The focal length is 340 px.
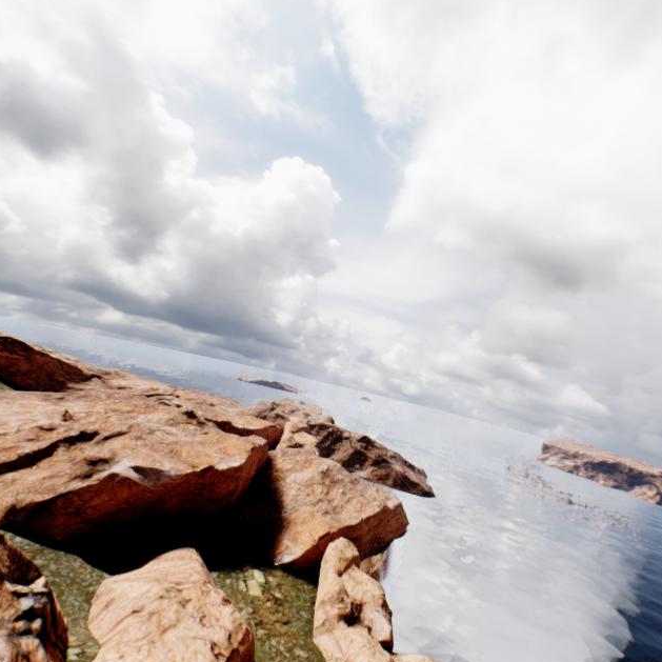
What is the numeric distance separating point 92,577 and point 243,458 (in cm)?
2056

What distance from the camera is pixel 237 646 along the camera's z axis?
68.0 feet

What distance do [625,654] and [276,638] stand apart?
44.7m

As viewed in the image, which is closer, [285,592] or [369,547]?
[285,592]

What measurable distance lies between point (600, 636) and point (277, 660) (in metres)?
45.0

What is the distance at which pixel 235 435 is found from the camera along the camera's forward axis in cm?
6657

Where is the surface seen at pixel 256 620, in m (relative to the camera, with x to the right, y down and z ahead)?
(-6.41, 25.00, 28.84)

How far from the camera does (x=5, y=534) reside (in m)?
25.6

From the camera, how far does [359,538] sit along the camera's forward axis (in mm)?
45463

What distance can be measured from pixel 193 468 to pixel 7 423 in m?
21.2

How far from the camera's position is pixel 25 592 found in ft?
53.0

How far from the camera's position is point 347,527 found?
44.0 meters

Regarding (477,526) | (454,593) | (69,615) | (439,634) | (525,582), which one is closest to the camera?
(69,615)

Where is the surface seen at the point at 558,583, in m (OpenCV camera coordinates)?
(36.81, 41.20, 54.19)

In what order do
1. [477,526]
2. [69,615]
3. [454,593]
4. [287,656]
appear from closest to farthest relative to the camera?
[69,615] < [287,656] < [454,593] < [477,526]

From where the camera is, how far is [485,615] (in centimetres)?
4189

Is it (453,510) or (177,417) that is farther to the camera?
(453,510)

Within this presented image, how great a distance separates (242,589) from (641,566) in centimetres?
8569

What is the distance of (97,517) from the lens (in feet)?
98.7

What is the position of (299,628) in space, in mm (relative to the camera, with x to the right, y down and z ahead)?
(-2839, 26962, 30203)

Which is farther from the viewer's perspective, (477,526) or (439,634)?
(477,526)

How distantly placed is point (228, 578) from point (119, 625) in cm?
1402

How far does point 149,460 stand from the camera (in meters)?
35.5
